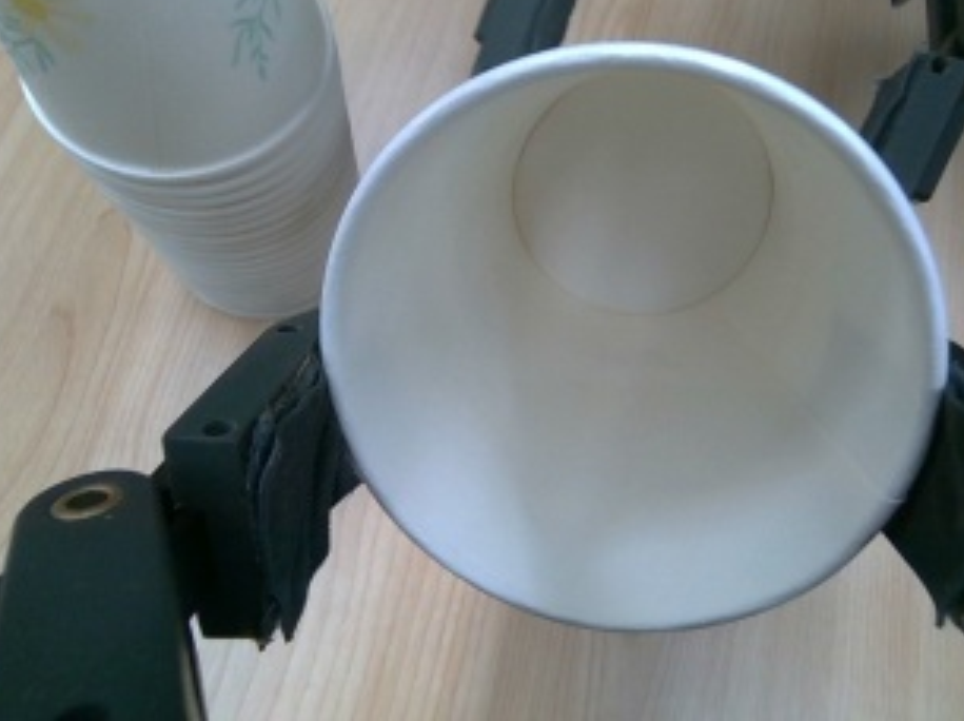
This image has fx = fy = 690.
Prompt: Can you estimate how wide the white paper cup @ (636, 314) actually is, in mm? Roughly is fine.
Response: 71

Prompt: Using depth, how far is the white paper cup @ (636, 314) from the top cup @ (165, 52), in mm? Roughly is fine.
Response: 108

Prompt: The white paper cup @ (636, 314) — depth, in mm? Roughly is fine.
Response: 154

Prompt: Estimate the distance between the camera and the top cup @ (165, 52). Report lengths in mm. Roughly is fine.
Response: 128

